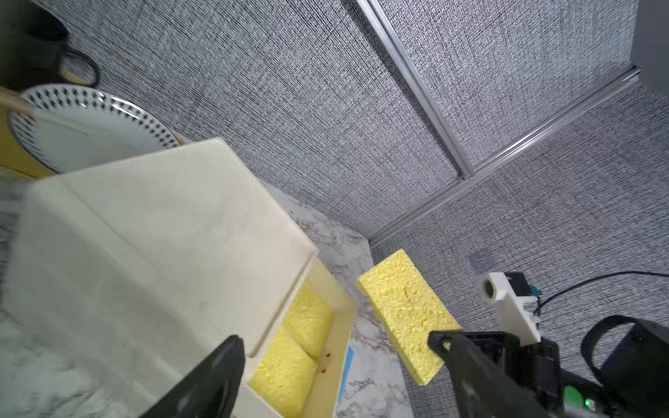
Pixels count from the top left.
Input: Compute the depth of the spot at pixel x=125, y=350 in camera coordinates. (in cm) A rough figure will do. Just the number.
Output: 21
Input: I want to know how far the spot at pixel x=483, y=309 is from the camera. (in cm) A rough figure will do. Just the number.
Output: 69
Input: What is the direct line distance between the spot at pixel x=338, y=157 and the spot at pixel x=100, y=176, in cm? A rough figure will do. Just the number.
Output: 57
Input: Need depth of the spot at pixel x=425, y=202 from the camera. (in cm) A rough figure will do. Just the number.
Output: 91
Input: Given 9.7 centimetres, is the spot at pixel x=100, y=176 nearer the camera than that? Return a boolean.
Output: false
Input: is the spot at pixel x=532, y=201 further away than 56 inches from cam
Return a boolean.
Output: false
